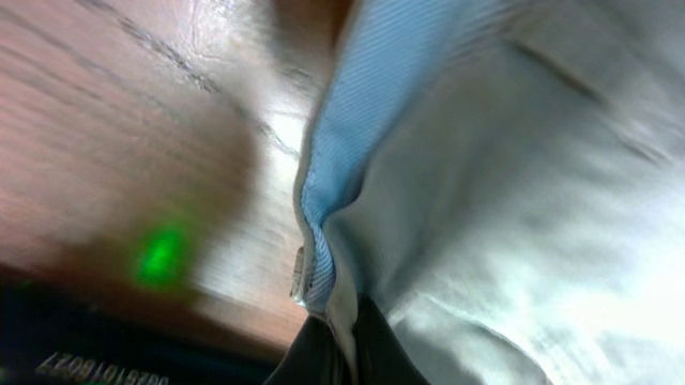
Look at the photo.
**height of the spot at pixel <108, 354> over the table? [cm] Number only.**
1.7

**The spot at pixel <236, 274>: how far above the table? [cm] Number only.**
0.0

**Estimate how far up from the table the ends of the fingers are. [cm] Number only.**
3.1

